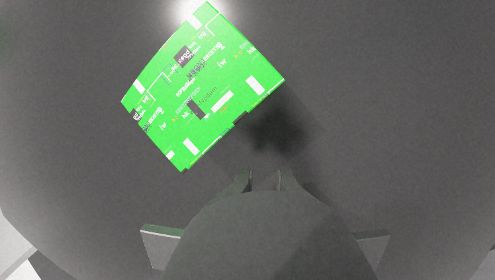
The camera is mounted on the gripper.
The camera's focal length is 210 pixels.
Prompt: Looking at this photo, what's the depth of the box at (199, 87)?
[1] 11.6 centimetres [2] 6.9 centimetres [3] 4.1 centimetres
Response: [1] 11.6 centimetres

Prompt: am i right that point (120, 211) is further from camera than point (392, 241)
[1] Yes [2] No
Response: [1] Yes

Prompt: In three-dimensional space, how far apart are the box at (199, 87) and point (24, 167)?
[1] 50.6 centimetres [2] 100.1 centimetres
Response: [1] 50.6 centimetres

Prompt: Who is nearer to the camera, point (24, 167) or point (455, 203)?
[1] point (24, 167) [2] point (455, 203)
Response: [2] point (455, 203)

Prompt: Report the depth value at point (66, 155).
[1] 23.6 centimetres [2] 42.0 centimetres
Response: [1] 23.6 centimetres

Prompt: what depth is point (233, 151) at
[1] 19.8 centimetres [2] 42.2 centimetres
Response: [1] 19.8 centimetres

